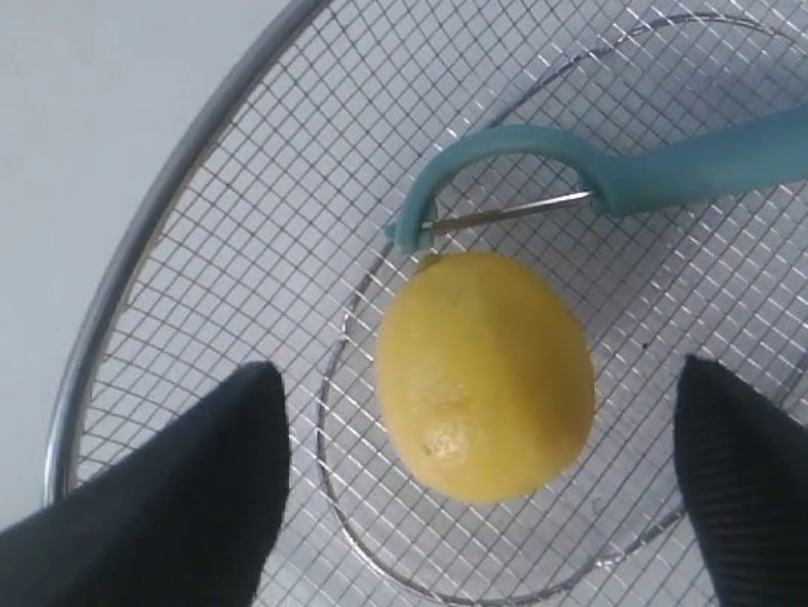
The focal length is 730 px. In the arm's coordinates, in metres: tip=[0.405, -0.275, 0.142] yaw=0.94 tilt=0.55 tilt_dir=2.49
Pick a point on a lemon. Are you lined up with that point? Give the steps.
Lemon: pixel (482, 358)
Going straight down, the gripper lands at: (475, 396)
Error right in the picture ≈ 0.002 m
Error up in the picture ≈ 0.009 m
Picture right, in the arm's axes = (cos(yaw), sin(yaw)) = (cos(0.94), sin(0.94)) = (0.590, 0.808)
Picture up, in the arm's axes = (-sin(yaw), cos(yaw)) = (-0.808, 0.590)
Move = error right * picture right + error up * picture up = 0.002 * (0.590, 0.808) + 0.009 * (-0.808, 0.590) = (-0.006, 0.007) m
Goal = tip + move = (0.405, -0.275) + (-0.006, 0.007) = (0.399, -0.268) m
Distance to move = sqrt((-0.006)^2 + 0.007^2) = 0.009 m
Lined up (within 0.02 m)? 0.009 < 0.02, so yes
